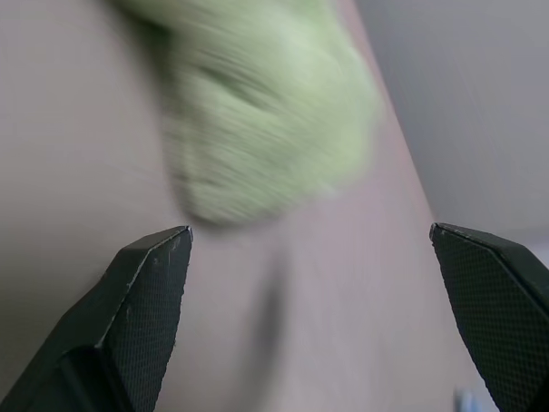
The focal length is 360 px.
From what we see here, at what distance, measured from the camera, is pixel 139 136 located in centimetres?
11.7

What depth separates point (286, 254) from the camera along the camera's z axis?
18.2 centimetres

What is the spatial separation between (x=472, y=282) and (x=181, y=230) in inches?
2.82

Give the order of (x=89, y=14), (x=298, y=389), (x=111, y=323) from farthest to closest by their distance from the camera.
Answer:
1. (x=298, y=389)
2. (x=89, y=14)
3. (x=111, y=323)

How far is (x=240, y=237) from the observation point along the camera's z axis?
0.146 meters

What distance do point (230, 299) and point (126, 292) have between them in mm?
76

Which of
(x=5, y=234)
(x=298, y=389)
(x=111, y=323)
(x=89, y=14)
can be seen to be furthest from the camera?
(x=298, y=389)

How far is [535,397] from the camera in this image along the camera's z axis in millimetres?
62

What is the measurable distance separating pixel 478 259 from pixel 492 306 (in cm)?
1.0

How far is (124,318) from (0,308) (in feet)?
0.117

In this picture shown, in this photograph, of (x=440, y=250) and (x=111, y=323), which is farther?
(x=440, y=250)

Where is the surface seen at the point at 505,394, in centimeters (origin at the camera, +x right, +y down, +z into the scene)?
(4.6, 3.7, 6.9)

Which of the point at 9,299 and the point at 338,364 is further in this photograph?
the point at 338,364

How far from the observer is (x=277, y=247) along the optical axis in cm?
17.4

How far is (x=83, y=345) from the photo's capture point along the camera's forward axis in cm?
5.6

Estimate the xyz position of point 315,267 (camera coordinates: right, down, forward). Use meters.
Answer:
(0.024, 0.036, 0.209)

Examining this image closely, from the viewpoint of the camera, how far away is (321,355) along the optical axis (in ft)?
0.611

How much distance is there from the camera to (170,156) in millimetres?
123

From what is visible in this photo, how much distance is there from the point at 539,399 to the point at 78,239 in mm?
108

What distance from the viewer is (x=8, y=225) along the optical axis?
83mm

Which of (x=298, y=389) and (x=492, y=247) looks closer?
(x=492, y=247)

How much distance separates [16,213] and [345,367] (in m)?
0.184

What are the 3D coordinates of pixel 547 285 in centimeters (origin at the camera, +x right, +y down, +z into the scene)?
(5.0, 1.5, 6.4)
